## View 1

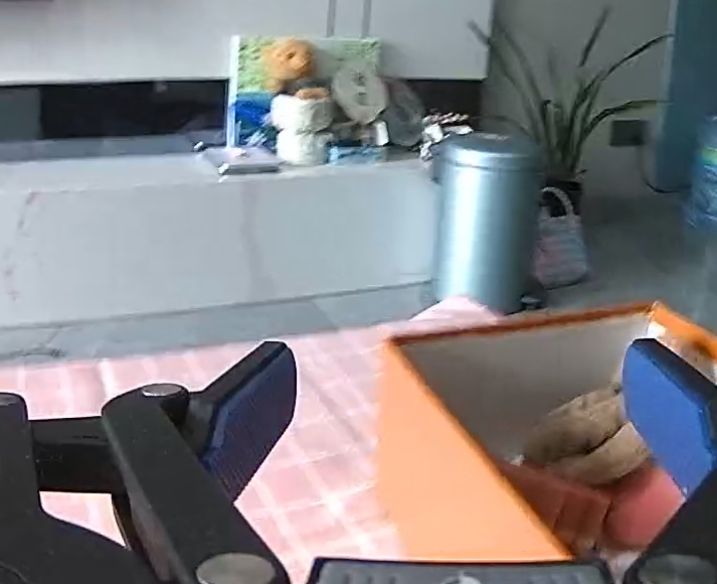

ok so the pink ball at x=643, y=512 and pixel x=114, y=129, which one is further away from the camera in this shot pixel x=114, y=129
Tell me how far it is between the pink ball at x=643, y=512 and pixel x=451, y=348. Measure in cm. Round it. 15 cm
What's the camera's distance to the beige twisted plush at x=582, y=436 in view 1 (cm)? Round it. 41 cm
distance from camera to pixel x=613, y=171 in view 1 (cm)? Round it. 236 cm
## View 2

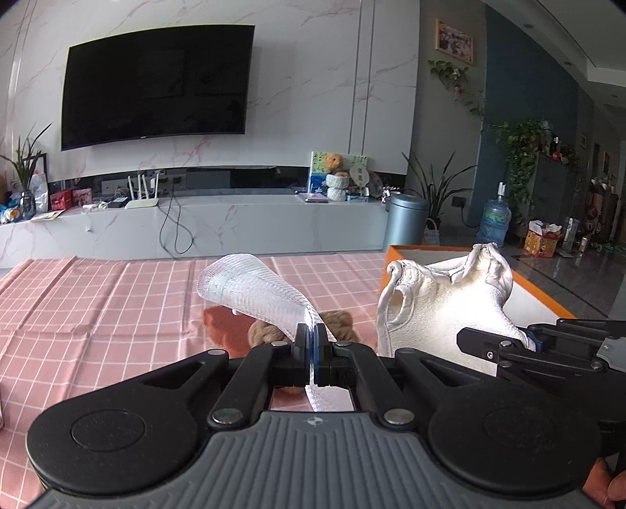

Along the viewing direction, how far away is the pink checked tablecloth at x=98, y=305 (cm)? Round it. 42 cm
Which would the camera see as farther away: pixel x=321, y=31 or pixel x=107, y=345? pixel x=321, y=31
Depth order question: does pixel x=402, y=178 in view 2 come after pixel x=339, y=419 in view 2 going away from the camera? yes
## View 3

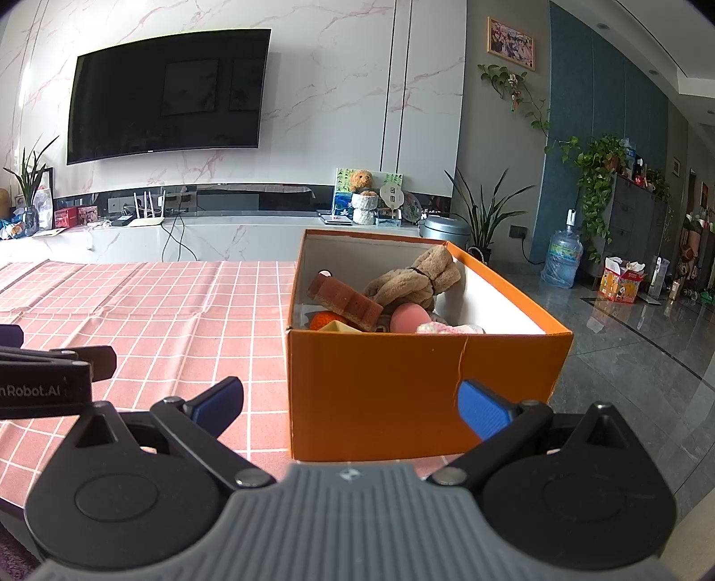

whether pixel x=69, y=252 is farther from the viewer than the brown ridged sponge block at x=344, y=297 yes
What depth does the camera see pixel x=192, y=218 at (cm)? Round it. 159 cm
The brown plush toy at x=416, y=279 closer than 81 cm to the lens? yes
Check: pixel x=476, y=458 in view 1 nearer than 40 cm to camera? yes
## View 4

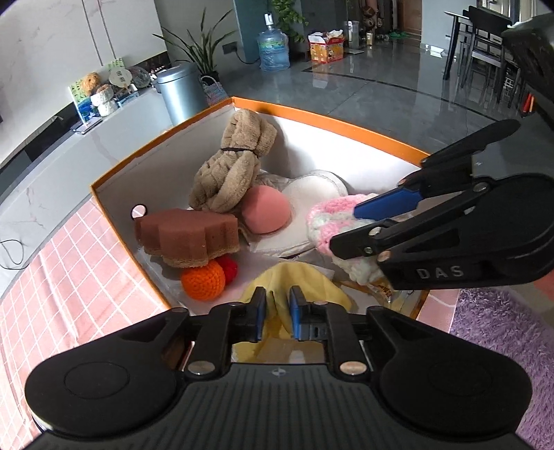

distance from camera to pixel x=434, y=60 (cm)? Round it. 239 cm
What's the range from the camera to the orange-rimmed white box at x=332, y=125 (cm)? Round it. 24 cm
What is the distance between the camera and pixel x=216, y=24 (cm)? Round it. 151 cm
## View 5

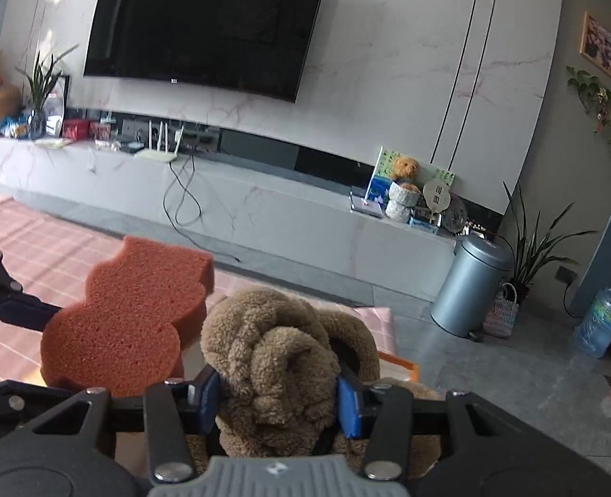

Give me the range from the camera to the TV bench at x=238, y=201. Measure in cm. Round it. 157 cm
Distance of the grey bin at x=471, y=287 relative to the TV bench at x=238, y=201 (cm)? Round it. 107 cm
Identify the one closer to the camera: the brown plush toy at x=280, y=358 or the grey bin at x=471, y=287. the brown plush toy
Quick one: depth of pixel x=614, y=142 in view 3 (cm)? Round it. 180 cm
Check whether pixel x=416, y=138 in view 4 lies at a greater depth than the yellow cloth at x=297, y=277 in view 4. yes
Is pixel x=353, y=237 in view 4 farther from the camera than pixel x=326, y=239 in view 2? no
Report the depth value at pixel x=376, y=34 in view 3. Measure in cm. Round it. 148 cm
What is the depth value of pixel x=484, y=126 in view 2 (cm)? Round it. 201 cm
